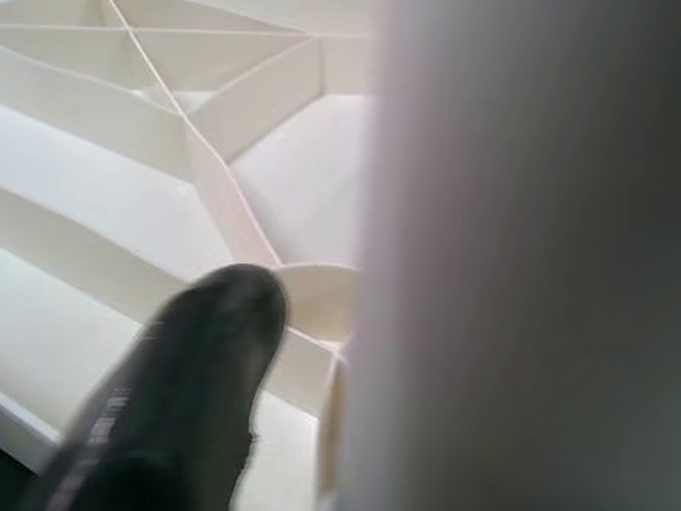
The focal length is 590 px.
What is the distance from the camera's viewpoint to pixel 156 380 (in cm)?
6.4

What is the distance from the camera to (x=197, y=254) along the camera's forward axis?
7.36 inches

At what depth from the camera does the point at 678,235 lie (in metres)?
0.063

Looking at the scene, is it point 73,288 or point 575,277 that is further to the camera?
point 73,288

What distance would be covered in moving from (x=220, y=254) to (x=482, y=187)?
12.6cm

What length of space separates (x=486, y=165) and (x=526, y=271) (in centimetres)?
1.4

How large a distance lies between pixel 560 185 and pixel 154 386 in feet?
0.165

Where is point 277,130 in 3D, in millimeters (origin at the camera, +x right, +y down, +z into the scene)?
(-27, -54, 251)

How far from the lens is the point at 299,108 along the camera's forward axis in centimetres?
26.5

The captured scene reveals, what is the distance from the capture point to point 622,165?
0.063 metres

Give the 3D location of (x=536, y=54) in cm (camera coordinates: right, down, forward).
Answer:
(2.3, -2.3, 6.6)

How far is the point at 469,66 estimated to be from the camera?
6.8cm

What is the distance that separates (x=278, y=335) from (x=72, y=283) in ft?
0.362

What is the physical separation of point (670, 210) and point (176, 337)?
5.8 centimetres

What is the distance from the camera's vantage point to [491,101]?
7.1 cm

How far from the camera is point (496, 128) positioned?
2.81 inches

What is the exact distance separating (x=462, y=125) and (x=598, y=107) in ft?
0.056

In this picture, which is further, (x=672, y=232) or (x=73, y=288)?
(x=73, y=288)

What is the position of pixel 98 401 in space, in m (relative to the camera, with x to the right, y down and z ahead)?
(-0.030, 0.018, 0.075)

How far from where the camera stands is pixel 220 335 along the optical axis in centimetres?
7.3

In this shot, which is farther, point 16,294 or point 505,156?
point 16,294
